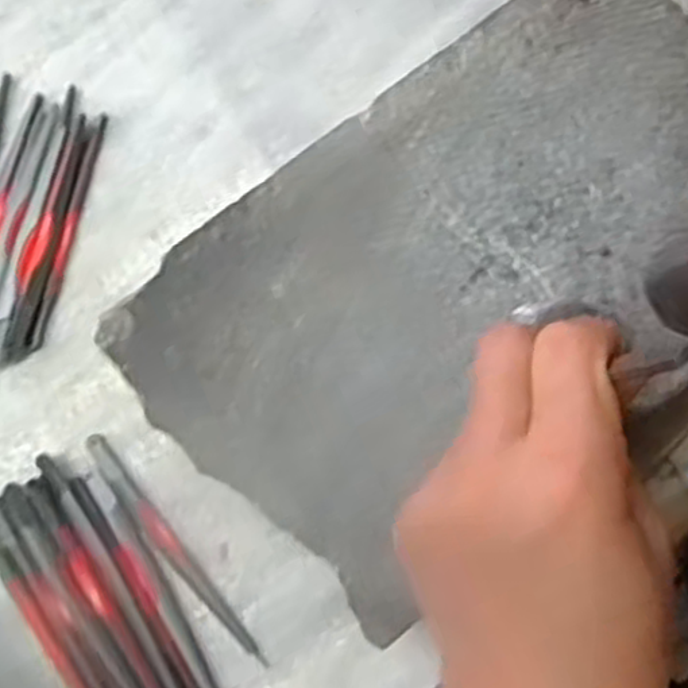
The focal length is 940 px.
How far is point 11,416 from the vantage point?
1.294ft

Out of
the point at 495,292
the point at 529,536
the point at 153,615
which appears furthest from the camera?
the point at 153,615

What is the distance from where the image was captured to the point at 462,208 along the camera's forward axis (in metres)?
0.331

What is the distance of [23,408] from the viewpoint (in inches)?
15.54

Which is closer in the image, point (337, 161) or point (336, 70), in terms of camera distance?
point (337, 161)

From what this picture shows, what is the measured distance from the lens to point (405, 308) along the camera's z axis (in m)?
0.330

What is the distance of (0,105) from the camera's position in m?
0.413

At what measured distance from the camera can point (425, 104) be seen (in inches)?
13.33

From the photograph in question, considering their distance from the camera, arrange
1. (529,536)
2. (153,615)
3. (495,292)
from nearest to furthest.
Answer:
(529,536)
(495,292)
(153,615)

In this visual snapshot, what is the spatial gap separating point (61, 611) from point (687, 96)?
0.302m

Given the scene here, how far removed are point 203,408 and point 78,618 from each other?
0.102m

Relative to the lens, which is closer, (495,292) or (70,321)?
(495,292)

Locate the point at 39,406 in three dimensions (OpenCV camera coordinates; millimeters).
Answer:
(-121, 24, 395)

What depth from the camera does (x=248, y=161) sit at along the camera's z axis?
1.308 feet

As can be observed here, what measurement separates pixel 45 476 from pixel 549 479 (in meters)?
0.223

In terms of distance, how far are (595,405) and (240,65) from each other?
247 millimetres

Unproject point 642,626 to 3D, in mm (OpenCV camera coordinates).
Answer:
(75, 70, 239)

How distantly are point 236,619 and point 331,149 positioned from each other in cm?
18.1

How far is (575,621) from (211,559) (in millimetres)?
181

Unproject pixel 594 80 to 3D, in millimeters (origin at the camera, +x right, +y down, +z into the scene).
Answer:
(94, -99, 337)

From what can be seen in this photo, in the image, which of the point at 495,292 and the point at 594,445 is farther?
the point at 495,292

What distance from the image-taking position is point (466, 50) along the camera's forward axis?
341 millimetres

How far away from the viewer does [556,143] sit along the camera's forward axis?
33.4 cm
